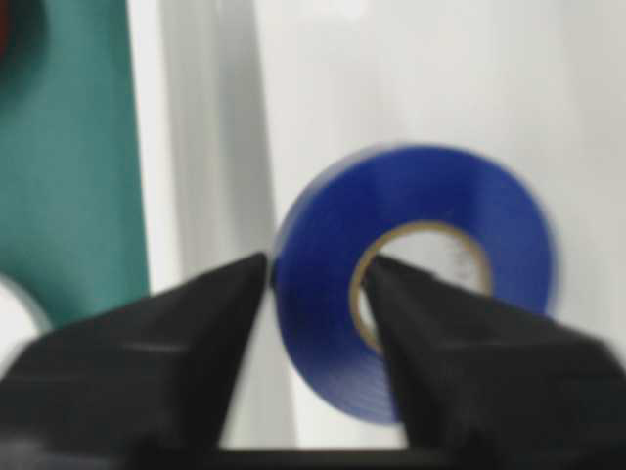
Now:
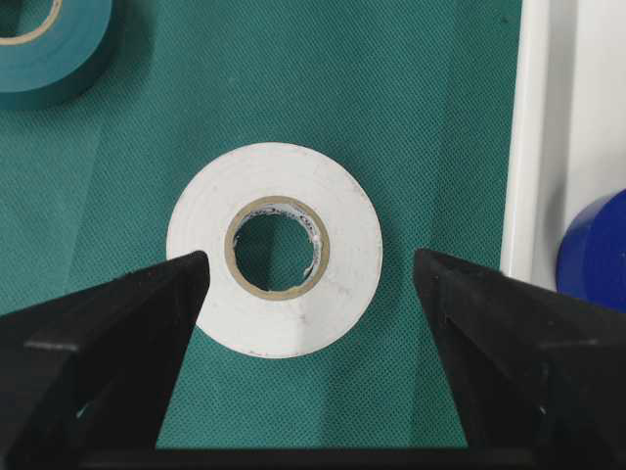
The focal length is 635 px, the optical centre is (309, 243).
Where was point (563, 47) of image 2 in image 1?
[243, 49]
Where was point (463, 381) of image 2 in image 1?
on the gripper
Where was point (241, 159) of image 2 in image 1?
out of view
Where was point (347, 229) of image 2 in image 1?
out of view
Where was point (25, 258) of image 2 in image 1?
out of view
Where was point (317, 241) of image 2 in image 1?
out of view
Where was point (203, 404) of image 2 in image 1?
out of view
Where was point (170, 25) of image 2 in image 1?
out of view
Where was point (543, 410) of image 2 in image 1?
on the gripper
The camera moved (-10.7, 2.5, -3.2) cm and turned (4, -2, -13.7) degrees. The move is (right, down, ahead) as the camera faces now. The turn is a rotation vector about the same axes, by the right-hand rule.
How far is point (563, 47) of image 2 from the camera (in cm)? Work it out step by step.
In image 1: (243, 49)
Lens distortion: small
Without the rotation = (243, 49) rotated by (-4, 2, 13.7) degrees = (308, 89)
Shift in x = 308 − 563 = -255 px
Pixels from centre = 308 − 309 = -1 px
Depth = (focal length × move right − pixels from centre × move ahead) / shift = (635 × (-10.7) − (-1) × (-3.2)) / (-255) = (-6794.5 − 3.2) / (-255) = -6797.7 / (-255) = 26.7 cm
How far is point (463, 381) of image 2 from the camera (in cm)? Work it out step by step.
In image 1: it moves with the camera, so can't triangulate
Depth by eye ≈ 12.5 cm
